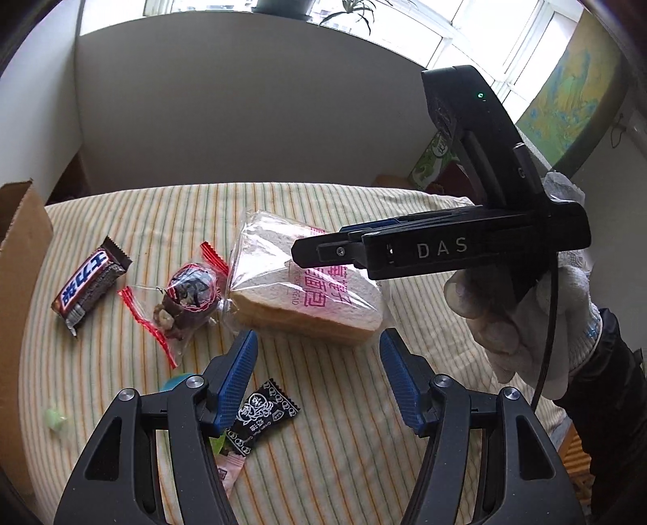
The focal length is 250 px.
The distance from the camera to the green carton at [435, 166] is 757mm.
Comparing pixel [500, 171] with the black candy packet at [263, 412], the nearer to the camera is pixel [500, 171].
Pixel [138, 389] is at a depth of 112mm.
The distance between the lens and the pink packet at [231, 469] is 102mm.
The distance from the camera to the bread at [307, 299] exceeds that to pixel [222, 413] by 75mm.
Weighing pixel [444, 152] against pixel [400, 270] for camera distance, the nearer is pixel [400, 270].
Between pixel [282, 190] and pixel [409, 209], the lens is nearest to pixel [282, 190].
